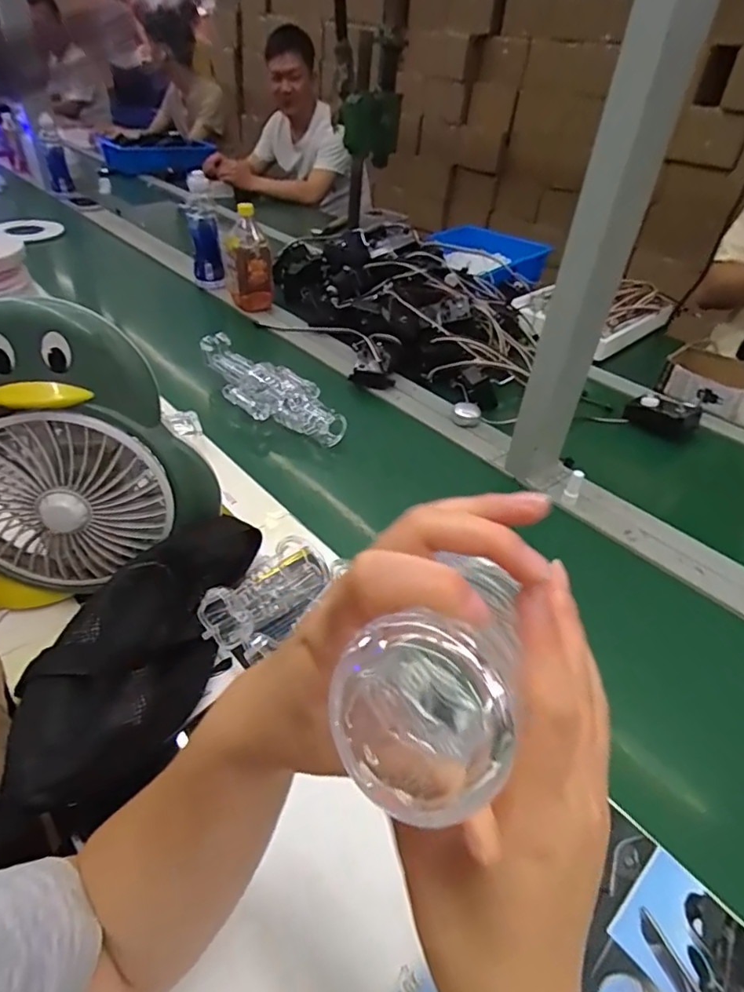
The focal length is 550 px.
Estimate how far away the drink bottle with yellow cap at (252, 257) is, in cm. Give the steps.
Edge pixels: (244, 202), (255, 314)
Physical span: about 23.5 cm
Span in pixels = sqrt((255 - 244)^2 + (314 - 202)^2) = 113 px
Depth = focal length * physical span / span in pixels = 550 * 23.5 / 113 = 114.4 cm
